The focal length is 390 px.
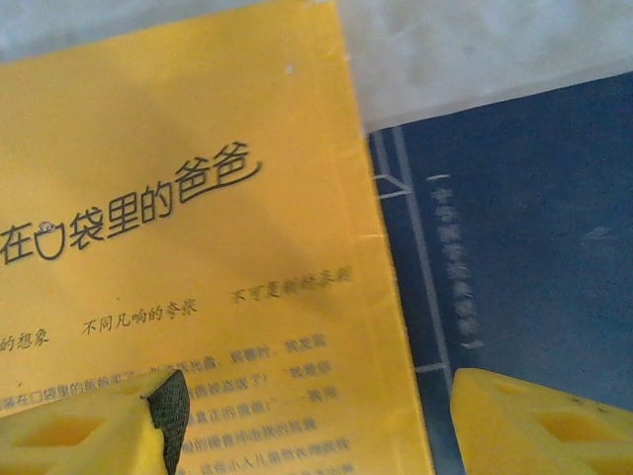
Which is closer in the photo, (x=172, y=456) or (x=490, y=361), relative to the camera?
(x=172, y=456)

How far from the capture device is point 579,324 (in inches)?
4.19

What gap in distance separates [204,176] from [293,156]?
2.4cm

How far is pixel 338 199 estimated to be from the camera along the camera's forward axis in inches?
4.05

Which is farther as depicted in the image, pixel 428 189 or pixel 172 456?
pixel 428 189

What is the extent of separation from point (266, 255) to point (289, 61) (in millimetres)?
51

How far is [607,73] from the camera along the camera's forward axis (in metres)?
0.112

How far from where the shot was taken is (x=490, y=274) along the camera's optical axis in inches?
4.26

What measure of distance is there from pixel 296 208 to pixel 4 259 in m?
0.081

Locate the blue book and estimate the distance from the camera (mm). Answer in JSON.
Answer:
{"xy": [524, 247], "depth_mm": 107}

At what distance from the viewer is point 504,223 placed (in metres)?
0.107

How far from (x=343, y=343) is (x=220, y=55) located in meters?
0.084

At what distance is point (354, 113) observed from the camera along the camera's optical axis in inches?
4.05

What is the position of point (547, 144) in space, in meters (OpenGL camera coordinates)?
(0.063, 0.027, -0.106)

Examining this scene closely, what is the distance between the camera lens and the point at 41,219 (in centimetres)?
10.5

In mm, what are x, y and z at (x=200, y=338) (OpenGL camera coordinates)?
(-31, -26, -103)

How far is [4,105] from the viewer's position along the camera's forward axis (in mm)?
107
